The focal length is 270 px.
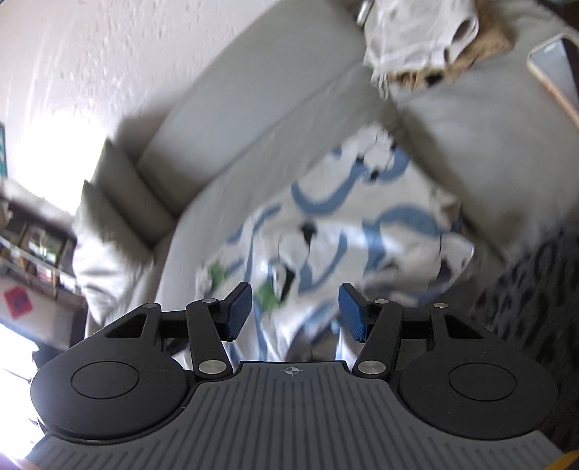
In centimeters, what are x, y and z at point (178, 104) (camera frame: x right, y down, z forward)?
(-39.1, -42.2, 74.3)

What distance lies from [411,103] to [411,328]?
36.7cm

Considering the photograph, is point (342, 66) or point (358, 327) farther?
point (342, 66)

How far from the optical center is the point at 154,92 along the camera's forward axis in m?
0.788

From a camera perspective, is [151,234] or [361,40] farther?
[151,234]

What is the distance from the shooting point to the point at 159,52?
0.660 metres

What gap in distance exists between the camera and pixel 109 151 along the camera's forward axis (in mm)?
864

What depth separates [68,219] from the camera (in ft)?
4.449

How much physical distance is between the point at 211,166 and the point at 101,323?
128.6cm

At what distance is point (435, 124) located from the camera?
29.3 cm

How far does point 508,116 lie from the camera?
0.205 meters

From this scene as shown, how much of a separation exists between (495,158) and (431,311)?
223 mm

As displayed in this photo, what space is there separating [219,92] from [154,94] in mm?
331

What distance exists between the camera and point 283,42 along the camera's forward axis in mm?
573

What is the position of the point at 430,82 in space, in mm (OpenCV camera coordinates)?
(193, -221, 313)

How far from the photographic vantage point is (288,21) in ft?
1.747

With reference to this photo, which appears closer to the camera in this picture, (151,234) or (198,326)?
(198,326)
